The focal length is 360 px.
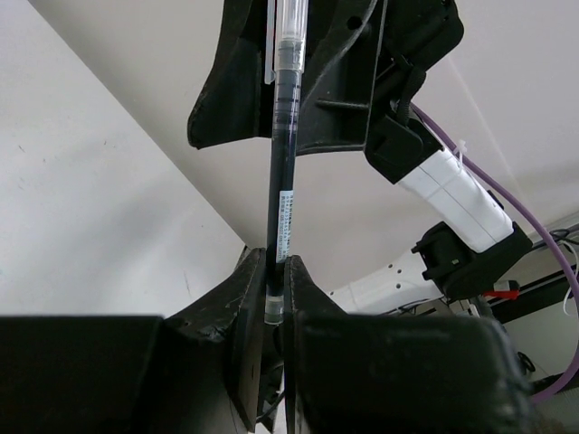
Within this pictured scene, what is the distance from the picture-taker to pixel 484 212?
399 millimetres

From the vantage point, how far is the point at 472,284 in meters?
0.457

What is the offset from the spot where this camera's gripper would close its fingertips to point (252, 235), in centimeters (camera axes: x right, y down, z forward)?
(-8.3, 2.0, 71.3)

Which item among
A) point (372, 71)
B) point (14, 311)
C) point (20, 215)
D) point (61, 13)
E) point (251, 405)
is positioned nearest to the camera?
point (251, 405)

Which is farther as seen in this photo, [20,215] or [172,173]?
[172,173]

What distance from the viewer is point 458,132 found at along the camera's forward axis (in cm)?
68.7

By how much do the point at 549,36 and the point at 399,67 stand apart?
0.509m

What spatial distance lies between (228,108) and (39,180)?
41.2 centimetres

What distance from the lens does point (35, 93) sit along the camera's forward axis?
21.17 inches

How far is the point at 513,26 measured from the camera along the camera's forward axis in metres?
0.593

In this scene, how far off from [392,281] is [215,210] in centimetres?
47.8

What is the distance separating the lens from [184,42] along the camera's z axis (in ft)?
2.235

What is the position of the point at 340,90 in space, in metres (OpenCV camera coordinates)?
(0.028, -0.070, 0.193)

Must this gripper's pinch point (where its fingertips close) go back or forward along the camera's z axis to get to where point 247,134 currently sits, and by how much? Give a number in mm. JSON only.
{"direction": "forward", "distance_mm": 56}

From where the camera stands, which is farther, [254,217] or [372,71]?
[254,217]

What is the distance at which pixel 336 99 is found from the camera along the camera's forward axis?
0.617 feet

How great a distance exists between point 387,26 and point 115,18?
0.638m

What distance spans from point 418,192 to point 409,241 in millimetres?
472

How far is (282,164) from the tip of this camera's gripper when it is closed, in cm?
4.1

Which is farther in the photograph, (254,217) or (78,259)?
(254,217)

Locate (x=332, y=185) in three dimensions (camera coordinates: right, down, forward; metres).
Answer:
(0.093, -0.075, 0.775)

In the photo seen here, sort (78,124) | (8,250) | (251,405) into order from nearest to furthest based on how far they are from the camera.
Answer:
(251,405), (8,250), (78,124)

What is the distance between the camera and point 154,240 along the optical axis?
582 millimetres

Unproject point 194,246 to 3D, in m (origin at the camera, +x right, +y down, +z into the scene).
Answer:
(-0.176, 0.048, 0.656)

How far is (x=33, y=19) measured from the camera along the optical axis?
622 millimetres

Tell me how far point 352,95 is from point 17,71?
1.891ft

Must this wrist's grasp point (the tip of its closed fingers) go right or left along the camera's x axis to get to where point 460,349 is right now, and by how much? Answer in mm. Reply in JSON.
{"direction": "right", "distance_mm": 22}
